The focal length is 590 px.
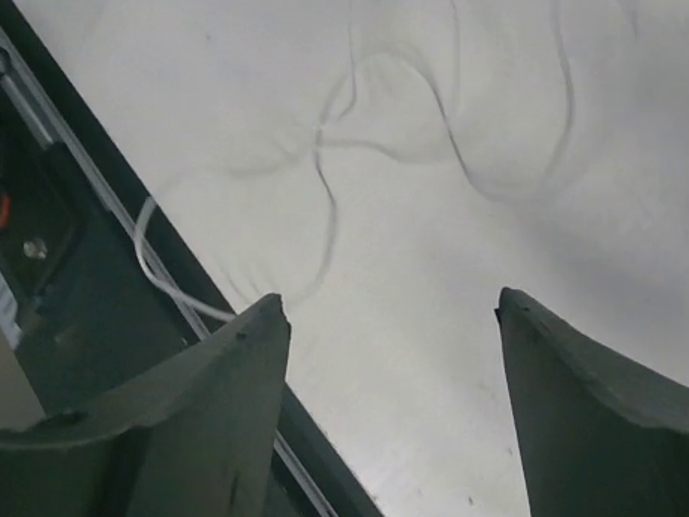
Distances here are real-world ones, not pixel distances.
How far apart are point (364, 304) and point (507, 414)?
77mm

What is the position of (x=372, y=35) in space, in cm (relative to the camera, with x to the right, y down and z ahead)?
(1.2, -9.9, 25.5)

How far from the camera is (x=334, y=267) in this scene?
0.894 feet

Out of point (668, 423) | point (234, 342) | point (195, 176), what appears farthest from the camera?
point (195, 176)

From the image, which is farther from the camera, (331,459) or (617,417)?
(331,459)

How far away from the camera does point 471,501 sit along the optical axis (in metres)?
0.242

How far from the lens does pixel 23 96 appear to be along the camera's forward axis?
15.62 inches

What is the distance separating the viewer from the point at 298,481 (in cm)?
28.9

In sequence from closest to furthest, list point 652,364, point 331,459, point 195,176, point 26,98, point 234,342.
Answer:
1. point 234,342
2. point 652,364
3. point 331,459
4. point 195,176
5. point 26,98

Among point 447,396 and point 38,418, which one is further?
point 38,418

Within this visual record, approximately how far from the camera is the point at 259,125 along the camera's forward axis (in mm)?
293

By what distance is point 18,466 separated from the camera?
47 millimetres

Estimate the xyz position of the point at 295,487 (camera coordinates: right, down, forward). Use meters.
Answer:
(-0.023, 0.111, 0.290)

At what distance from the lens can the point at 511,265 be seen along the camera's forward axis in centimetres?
22.7

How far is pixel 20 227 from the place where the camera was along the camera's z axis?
1.287 ft

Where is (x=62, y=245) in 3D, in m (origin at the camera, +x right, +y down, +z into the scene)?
(-0.170, -0.009, 0.370)

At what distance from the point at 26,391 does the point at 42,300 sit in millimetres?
69

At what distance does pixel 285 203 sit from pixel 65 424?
216 millimetres

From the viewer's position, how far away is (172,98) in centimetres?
32.5

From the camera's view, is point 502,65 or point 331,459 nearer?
point 502,65

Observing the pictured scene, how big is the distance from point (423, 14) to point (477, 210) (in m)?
0.087

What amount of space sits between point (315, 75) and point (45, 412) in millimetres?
281

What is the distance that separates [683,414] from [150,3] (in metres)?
0.343
